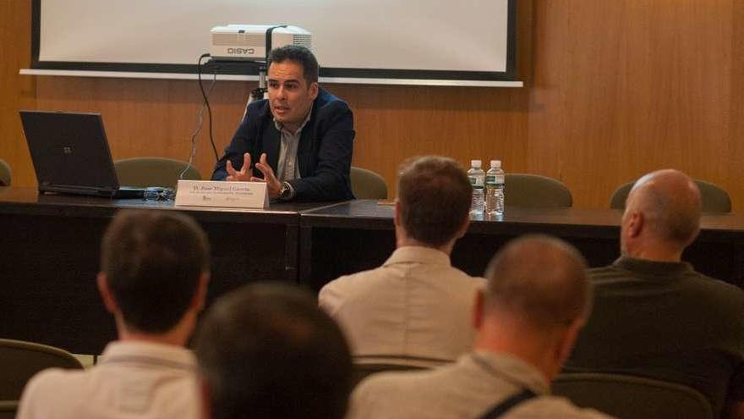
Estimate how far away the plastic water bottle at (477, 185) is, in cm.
718.8
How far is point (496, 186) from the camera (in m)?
6.789
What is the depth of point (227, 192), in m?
6.113
